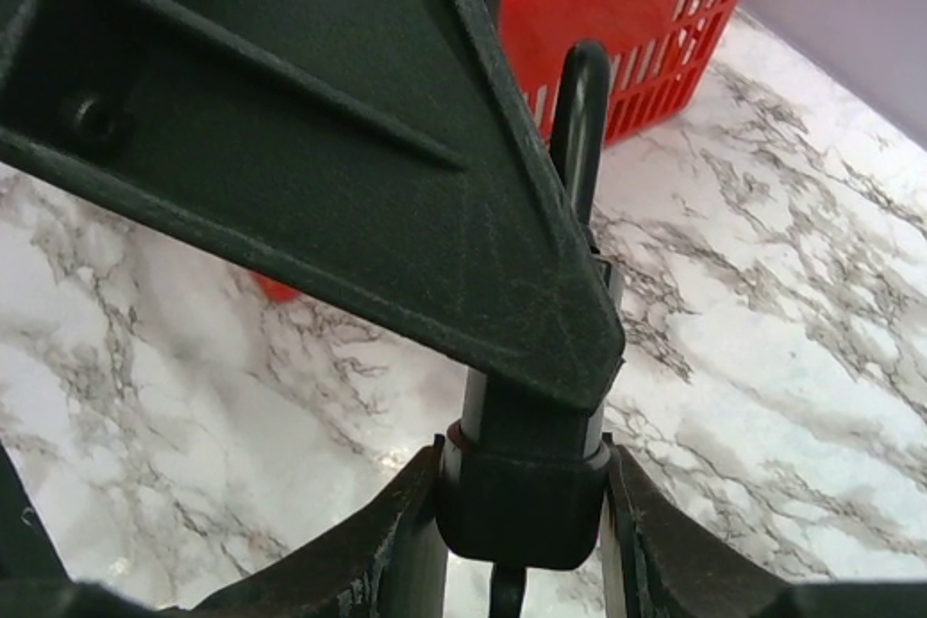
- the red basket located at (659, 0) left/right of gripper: right
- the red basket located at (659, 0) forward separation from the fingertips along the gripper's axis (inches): 15.2
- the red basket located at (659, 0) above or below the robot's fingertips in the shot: above
